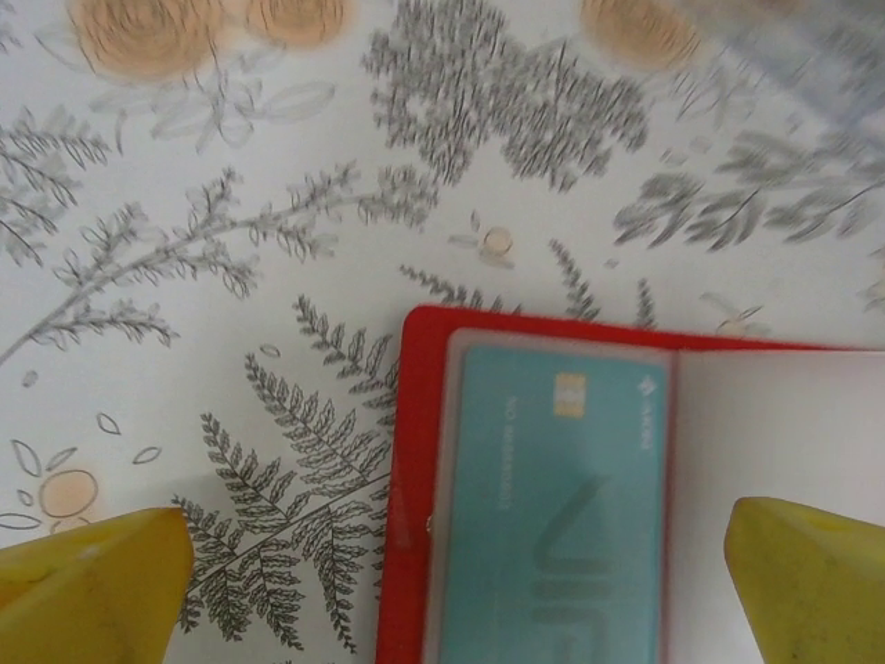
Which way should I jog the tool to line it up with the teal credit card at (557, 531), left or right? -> right
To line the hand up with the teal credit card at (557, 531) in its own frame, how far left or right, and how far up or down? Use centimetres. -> 2.5 centimeters right, then 2.9 centimeters down
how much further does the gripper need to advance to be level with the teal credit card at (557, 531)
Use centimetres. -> 2.7 centimeters
